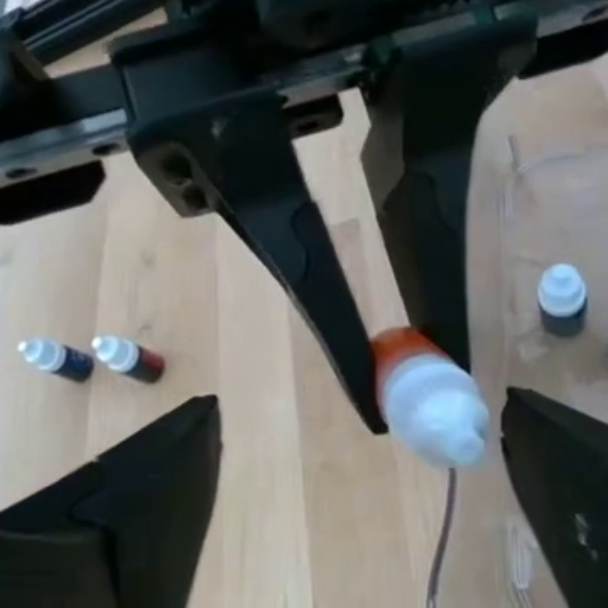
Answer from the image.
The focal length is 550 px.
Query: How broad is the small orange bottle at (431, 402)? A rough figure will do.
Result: 2 cm
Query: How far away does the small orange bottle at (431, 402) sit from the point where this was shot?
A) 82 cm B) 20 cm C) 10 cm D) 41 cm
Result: C
